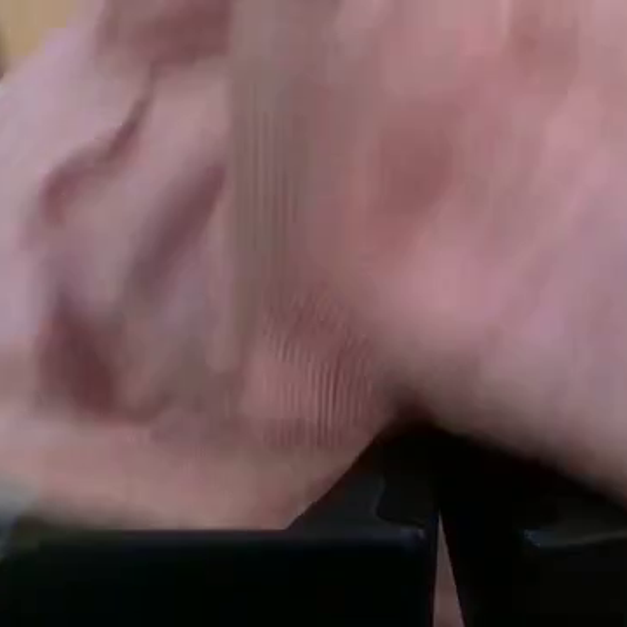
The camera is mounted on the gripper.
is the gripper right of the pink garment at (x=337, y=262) Yes
